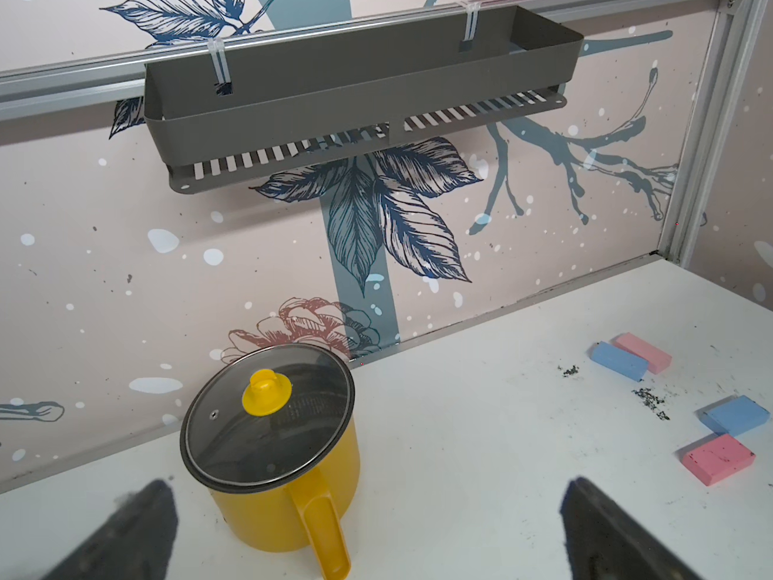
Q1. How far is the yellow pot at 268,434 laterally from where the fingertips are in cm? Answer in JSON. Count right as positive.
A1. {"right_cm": -8.8}

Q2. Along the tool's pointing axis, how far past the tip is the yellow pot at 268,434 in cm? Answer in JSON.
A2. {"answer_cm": 19.8}

